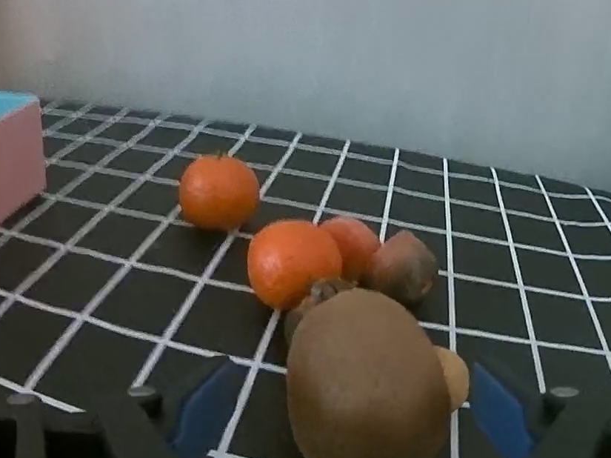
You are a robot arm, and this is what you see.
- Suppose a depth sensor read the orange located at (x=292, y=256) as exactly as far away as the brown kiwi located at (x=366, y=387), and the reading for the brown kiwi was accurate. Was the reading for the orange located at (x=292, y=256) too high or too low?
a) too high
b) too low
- b
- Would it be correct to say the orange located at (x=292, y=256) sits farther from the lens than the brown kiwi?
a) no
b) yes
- b
